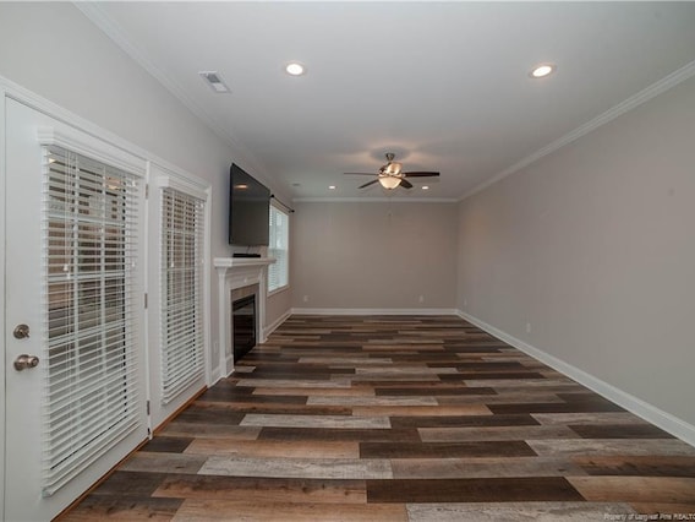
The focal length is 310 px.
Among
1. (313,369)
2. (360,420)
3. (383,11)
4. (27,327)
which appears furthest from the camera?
(313,369)

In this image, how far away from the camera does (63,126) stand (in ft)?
5.19

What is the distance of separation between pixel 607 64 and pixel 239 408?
4.03 meters

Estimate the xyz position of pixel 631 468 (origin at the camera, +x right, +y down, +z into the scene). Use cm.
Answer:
(189, 138, 207)

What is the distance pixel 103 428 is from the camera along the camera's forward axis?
1845mm

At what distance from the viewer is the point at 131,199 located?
2074mm

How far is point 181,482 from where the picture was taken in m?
1.90

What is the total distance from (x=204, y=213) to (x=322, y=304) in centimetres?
466

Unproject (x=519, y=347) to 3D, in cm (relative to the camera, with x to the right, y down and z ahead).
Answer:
(258, 130, 465)

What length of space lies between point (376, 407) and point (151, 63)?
331 centimetres

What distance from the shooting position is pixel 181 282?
271 cm

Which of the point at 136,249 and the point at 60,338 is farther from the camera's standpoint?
the point at 136,249

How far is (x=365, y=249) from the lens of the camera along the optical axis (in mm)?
7381

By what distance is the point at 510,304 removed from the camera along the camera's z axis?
497 cm

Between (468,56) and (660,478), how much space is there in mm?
3019

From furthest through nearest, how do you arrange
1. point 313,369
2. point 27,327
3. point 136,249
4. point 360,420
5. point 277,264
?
point 277,264, point 313,369, point 360,420, point 136,249, point 27,327

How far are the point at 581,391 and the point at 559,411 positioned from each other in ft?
2.04

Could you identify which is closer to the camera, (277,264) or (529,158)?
(529,158)

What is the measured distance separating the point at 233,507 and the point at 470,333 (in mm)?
4828

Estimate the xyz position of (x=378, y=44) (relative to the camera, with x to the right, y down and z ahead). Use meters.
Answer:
(0.20, -1.40, 2.01)

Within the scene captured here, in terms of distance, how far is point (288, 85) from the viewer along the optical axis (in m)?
2.47

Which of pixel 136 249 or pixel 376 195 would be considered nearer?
pixel 136 249

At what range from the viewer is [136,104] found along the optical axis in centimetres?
213
